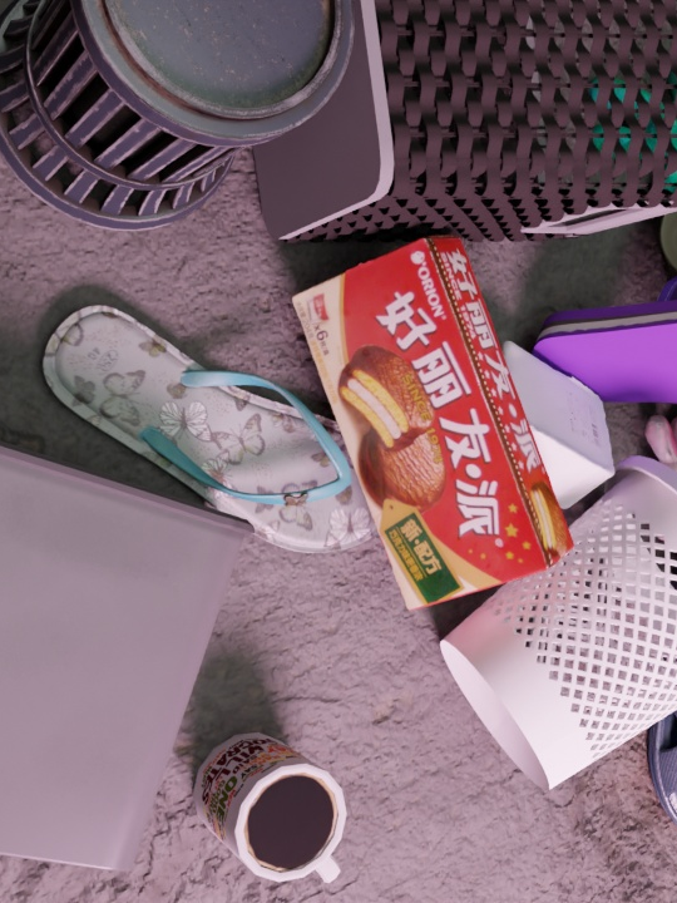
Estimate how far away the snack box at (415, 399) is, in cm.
79.4
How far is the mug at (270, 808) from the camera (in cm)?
77.6
